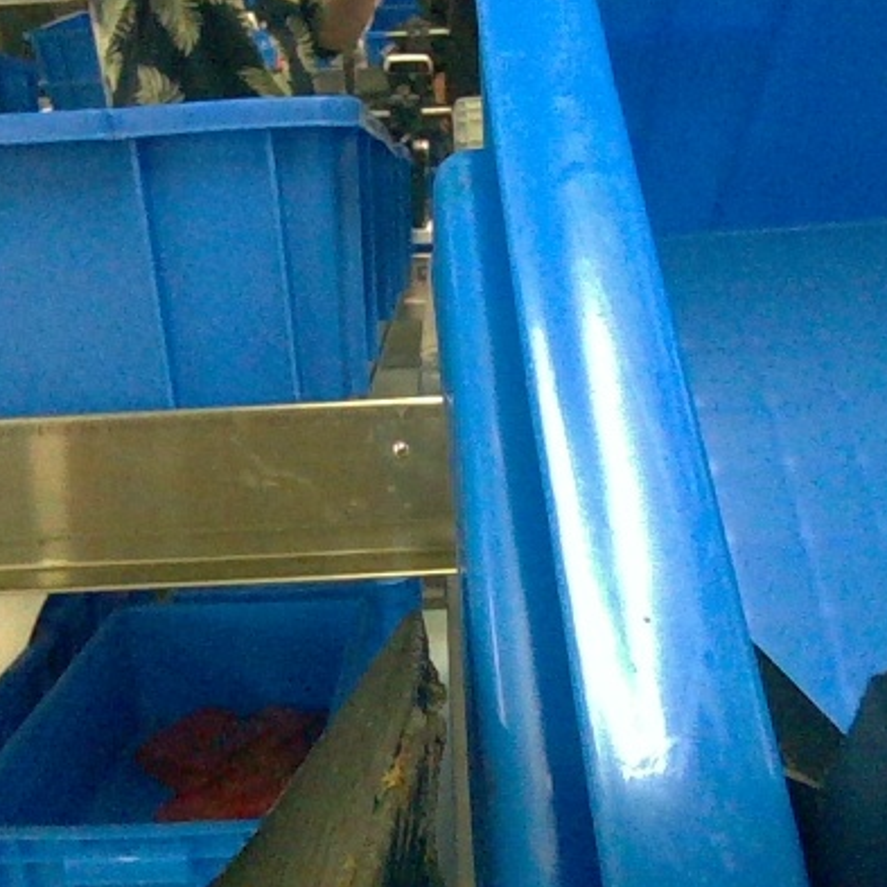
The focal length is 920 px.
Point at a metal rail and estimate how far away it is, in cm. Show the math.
Position in the image: (294, 493)
Endpoints: (82, 419), (90, 588)
Apparent size = √((90 − 82)² + (588 − 419)²) = 169 px
Real size ≈ 8.9 cm
Distance from the camera = focal length × real size / apparent size = 920 × 8.9 / 169 = 48.4 cm
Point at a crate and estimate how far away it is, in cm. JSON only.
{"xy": [68, 861], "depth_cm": 71.6}
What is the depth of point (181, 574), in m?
0.476
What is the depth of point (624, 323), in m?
0.093
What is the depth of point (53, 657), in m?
0.979
